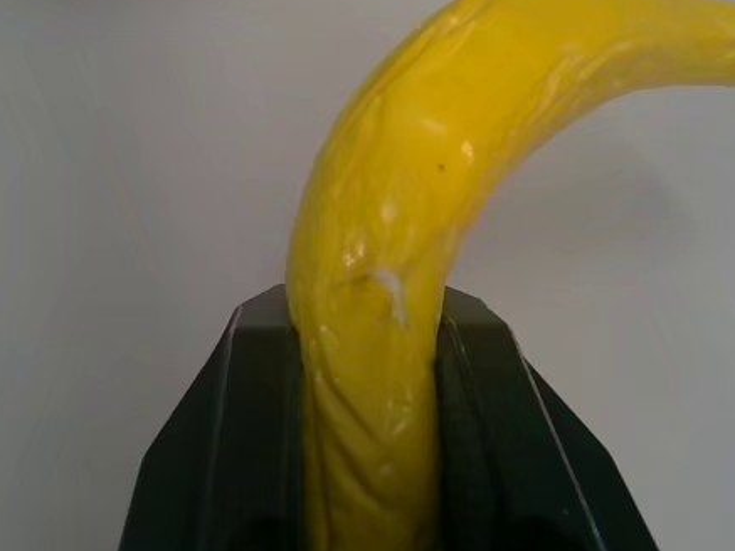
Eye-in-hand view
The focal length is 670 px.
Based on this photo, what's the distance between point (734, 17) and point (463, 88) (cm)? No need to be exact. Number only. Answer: 5
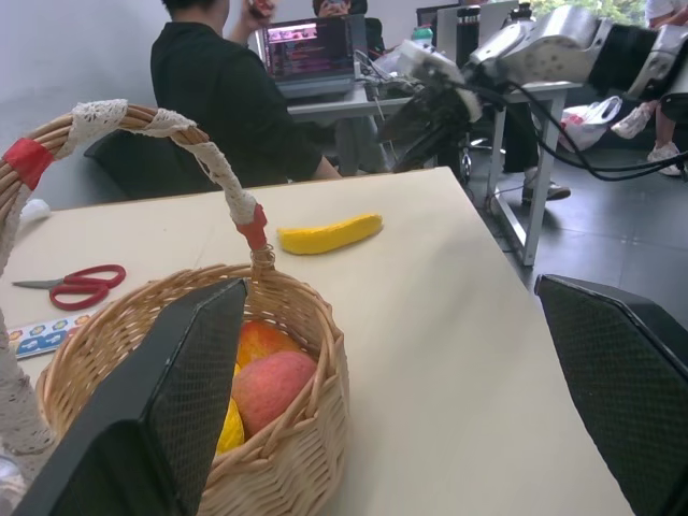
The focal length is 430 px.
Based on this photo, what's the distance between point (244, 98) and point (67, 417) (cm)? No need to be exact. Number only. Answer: 78
